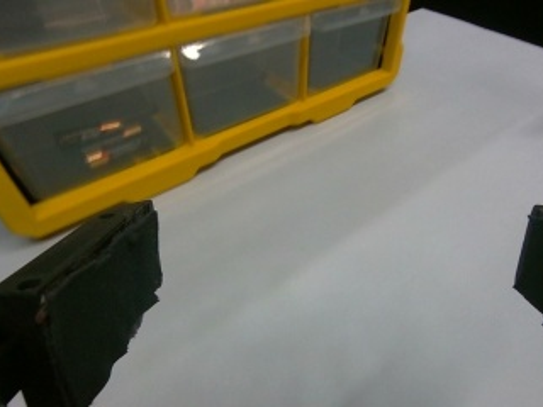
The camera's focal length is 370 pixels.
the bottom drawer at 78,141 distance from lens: 10 inches.
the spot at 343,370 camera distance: 8 inches.
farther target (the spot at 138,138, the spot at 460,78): The spot at 460,78.
